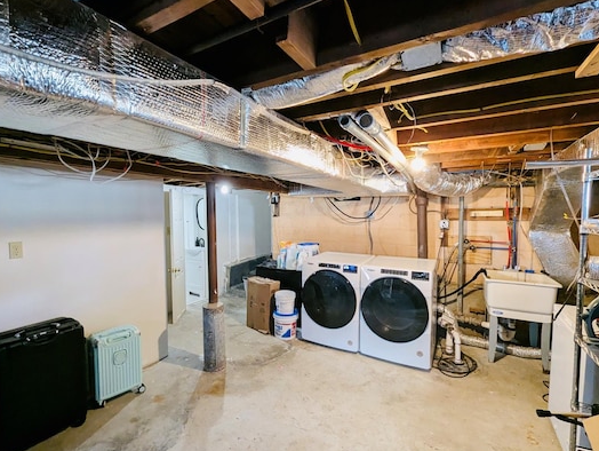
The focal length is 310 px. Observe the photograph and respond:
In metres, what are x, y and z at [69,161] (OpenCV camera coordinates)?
(-1.68, -0.46, 2.21)

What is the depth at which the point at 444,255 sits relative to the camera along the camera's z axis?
4106 mm

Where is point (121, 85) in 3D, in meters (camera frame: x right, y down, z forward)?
(-0.52, -0.41, 0.89)

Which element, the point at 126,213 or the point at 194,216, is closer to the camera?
the point at 126,213

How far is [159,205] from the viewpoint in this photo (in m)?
2.95

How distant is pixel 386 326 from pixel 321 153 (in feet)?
6.30

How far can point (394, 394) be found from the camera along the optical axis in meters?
2.57

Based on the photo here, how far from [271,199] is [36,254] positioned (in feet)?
10.2

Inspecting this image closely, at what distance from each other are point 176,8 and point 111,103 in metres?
0.32

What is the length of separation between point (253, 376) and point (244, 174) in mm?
1891

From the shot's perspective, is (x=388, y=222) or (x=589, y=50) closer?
(x=589, y=50)

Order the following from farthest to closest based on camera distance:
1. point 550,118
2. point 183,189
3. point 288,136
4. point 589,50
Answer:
point 183,189 → point 550,118 → point 288,136 → point 589,50

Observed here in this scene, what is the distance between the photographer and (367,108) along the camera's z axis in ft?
5.20

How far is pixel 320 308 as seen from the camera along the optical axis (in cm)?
343

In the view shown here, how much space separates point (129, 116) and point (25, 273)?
194cm

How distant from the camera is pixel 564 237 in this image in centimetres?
312

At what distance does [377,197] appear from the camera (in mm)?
4361

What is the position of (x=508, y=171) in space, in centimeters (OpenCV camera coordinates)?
(238, -62, 366)

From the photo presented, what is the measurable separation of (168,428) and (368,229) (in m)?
3.29

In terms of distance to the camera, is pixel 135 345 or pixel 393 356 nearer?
pixel 135 345

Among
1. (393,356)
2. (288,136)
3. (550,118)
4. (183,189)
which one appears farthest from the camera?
(183,189)

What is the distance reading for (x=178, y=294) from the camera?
422 cm

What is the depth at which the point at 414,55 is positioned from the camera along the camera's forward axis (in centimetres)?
109
